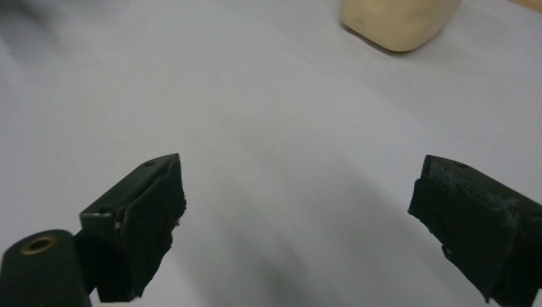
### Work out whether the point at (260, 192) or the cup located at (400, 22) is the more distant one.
The cup located at (400, 22).

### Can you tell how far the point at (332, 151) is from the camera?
189 mm.

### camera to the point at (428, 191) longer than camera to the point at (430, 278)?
No.

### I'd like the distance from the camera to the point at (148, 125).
202 mm.

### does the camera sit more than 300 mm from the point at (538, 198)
No.

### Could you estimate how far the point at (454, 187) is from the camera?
77 mm.

